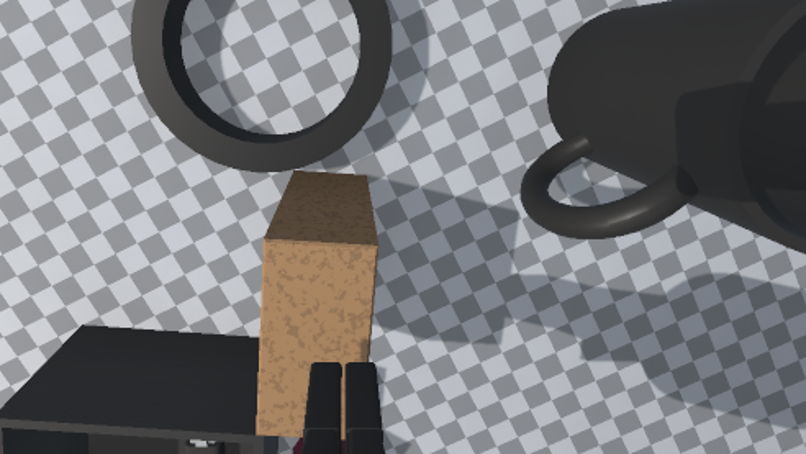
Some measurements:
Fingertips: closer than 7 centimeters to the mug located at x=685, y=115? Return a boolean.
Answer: False
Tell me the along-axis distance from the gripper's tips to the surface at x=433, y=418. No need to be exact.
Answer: 0.11 meters.
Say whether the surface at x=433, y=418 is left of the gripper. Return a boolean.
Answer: False
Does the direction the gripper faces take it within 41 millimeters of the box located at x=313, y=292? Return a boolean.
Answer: True
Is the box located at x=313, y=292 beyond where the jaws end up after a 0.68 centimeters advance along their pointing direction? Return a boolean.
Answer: True
